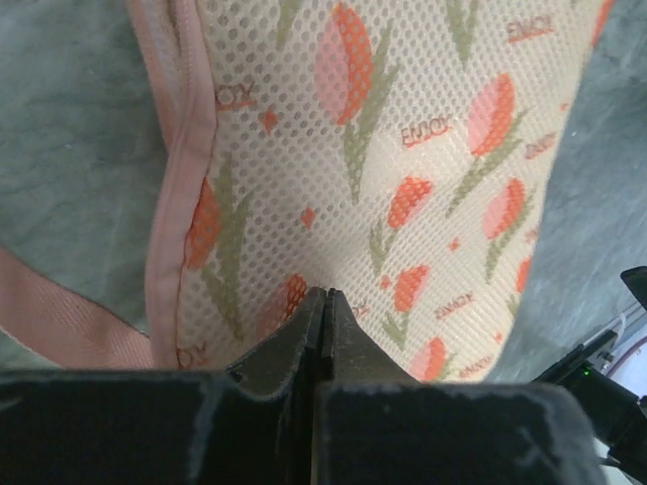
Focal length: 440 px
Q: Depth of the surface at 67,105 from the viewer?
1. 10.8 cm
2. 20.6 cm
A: 1
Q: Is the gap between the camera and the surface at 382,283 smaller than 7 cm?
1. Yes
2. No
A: 2
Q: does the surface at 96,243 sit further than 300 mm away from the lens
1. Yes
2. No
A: 2
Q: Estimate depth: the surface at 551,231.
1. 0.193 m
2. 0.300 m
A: 2
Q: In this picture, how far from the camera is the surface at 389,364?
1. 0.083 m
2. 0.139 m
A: 1
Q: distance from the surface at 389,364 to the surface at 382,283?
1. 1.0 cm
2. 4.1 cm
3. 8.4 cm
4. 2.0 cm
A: 3
